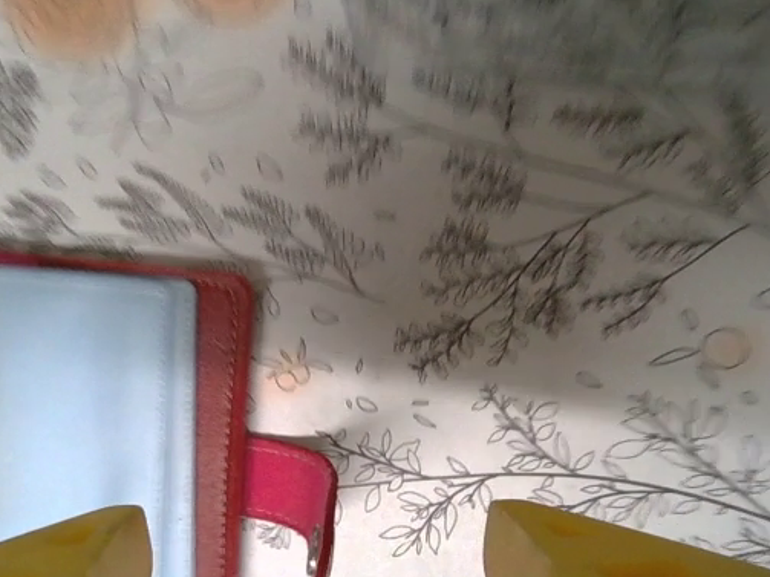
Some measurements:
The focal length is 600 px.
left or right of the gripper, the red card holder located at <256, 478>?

left

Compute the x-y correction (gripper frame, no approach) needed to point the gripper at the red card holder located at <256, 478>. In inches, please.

0.6 left, 1.3 down

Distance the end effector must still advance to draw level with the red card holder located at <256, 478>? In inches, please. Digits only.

1.9

